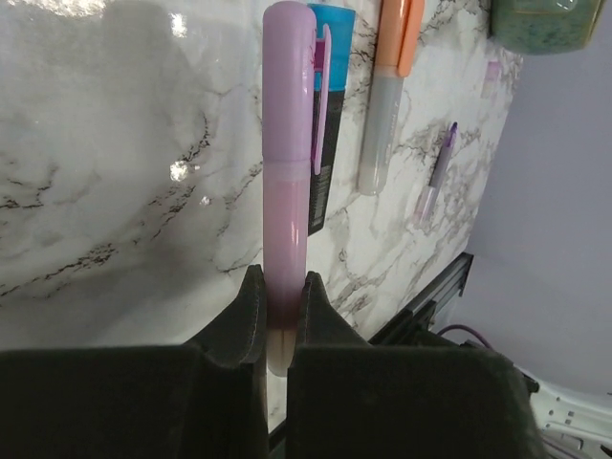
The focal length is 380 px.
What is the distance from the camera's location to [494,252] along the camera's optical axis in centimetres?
71.1

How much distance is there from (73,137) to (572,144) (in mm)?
717

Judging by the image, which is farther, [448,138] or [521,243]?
[521,243]

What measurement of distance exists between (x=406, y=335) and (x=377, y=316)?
123 millimetres

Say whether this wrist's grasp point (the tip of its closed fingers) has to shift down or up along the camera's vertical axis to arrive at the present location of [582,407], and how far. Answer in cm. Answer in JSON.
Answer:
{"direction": "down", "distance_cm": 19.0}

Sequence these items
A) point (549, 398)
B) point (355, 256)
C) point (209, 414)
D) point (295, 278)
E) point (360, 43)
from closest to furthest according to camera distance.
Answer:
point (209, 414), point (295, 278), point (360, 43), point (355, 256), point (549, 398)

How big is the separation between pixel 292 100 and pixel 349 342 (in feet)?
0.200

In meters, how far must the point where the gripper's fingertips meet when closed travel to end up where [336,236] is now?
0.102

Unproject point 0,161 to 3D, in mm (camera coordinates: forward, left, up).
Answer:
(90, 75, 18)

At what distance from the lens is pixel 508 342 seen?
73.2 centimetres

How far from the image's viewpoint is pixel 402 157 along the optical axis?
0.973 ft

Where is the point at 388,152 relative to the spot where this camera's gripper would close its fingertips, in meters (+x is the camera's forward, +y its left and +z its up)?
(0.085, -0.057, 0.070)

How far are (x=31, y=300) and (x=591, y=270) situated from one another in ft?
2.507

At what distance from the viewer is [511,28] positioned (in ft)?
1.140

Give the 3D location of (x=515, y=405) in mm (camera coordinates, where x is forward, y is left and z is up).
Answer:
(32, -18, -15)

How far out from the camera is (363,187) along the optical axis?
0.795 feet

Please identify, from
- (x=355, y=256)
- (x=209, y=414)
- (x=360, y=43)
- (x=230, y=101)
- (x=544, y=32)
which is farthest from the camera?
(x=544, y=32)

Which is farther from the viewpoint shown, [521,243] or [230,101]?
[521,243]

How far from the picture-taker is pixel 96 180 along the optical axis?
0.360 feet

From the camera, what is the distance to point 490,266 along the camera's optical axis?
0.723 meters

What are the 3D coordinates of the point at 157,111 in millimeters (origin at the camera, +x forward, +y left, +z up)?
(118, 48, 39)

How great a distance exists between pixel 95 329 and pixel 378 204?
0.696 ft

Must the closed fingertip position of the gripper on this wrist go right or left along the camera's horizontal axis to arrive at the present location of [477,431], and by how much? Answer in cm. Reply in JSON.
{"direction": "right", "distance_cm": 2.0}

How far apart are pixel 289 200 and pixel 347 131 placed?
4.82 inches

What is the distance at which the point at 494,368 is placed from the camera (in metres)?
0.035

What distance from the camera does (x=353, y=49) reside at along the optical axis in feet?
0.636

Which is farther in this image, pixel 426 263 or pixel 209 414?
pixel 426 263
